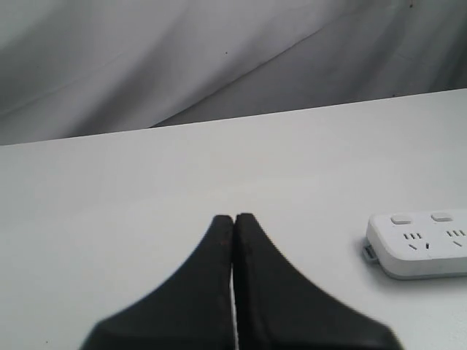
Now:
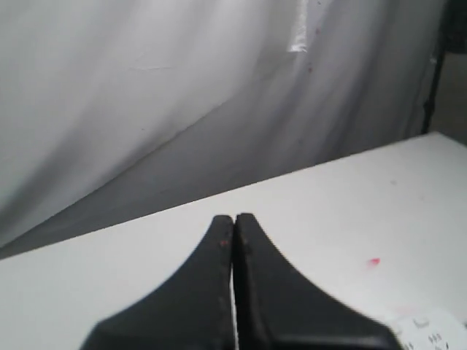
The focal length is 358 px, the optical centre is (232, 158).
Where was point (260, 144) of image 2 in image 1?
[346, 92]
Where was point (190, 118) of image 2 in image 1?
[274, 48]
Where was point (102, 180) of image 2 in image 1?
[182, 104]
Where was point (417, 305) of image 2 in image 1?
out of view
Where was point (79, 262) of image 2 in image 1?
[153, 143]
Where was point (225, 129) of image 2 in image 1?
[310, 67]
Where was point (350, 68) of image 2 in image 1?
[461, 7]
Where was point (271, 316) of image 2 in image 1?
on the gripper
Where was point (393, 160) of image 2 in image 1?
out of view
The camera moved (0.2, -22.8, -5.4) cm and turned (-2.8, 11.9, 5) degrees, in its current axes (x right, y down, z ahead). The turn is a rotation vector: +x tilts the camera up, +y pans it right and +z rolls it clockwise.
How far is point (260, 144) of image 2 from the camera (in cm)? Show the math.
In image 1: (346, 92)
Lens distortion: small
Without the rotation = (346, 92) rotated by (2.8, -11.9, -5) degrees = (262, 71)
Parallax in y = 71 - 144 = -73 px
Pixels from centre = 71 - 158 = -87 px
Depth = (focal length * move down - pixels from centre * move ahead) / parallax = (358 * (-22.8) - (-87) * (-5.4)) / (-73) = (-8162.4 - 469.8) / (-73) = -8632.2 / (-73) = 118.2 cm
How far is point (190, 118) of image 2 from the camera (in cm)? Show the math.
In image 1: (274, 48)
Lens distortion: small
Without the rotation = (274, 48) rotated by (2.8, -11.9, -5) degrees = (189, 28)
Parallax in y = 28 - 118 = -90 px
Pixels from centre = 28 - 158 = -130 px
Depth = (focal length * move down - pixels from centre * move ahead) / parallax = (358 * (-22.8) - (-130) * (-5.4)) / (-90) = (-8162.4 - 702) / (-90) = -8864.4 / (-90) = 98.5 cm
